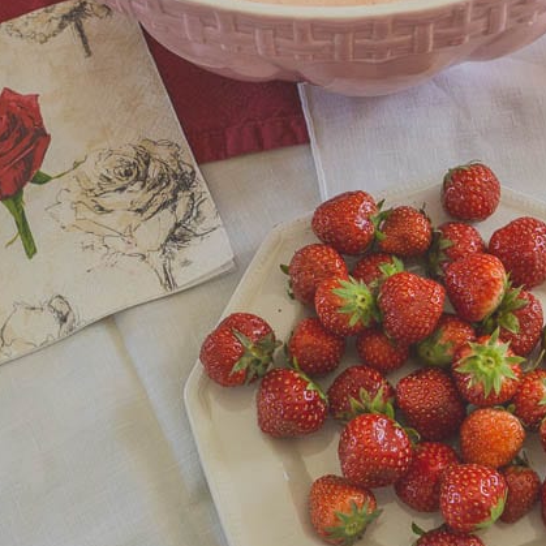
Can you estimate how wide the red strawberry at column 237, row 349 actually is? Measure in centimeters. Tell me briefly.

Around 3.2 centimeters across.

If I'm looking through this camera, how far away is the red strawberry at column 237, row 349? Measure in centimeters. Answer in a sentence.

It's roughly 56.4 centimeters from the lens.

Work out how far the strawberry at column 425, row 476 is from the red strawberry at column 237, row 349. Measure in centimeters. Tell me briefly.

Straight line: 8.9 centimeters.

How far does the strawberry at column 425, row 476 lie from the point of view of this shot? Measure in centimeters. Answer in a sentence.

It's 54.6 centimeters away.

